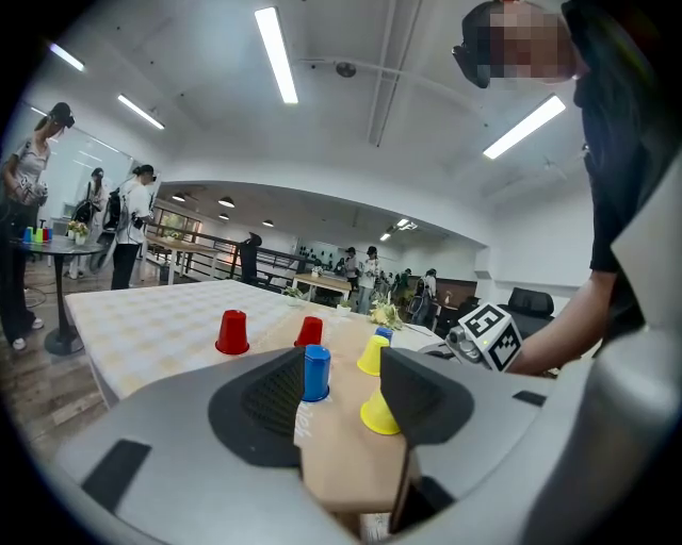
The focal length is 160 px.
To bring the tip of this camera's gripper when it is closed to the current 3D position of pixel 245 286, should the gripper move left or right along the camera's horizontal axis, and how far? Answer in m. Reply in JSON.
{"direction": "left", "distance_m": 0.543}

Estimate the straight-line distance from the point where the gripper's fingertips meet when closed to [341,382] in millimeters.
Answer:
242

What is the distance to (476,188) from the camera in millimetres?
2618

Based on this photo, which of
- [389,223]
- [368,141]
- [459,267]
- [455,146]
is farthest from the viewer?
[389,223]

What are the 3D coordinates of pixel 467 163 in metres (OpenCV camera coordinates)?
(2.272, -2.002, 2.196)

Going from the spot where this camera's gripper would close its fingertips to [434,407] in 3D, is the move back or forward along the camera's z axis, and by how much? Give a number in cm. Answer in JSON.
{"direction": "back", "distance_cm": 5.1}

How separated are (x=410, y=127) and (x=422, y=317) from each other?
4.041 meters

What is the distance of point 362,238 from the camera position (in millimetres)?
5137

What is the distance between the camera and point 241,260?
1.840 meters

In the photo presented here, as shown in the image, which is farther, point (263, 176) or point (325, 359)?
point (263, 176)

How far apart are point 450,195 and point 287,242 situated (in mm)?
4597

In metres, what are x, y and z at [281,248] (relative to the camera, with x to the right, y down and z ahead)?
(-2.002, -0.761, 5.016)

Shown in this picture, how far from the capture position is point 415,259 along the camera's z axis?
513.4cm

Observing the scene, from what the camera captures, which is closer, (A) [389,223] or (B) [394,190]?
(B) [394,190]

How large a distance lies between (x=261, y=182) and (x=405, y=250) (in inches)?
178.12

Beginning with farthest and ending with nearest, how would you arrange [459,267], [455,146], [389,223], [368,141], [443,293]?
1. [389,223]
2. [443,293]
3. [459,267]
4. [368,141]
5. [455,146]

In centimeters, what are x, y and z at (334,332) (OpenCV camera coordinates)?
(-3.3, 21.0, 53.6)

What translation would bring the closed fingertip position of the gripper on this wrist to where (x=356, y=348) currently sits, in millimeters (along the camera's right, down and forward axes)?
(30, 176, 344)

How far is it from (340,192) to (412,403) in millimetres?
2936

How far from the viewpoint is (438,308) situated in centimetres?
339.6

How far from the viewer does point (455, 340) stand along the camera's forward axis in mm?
215

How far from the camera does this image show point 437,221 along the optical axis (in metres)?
2.612

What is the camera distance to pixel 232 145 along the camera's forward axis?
2594mm

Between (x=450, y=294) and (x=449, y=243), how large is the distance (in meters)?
1.595

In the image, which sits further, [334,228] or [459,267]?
[334,228]

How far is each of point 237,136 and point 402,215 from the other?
3.980 m

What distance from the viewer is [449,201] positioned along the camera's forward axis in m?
2.622
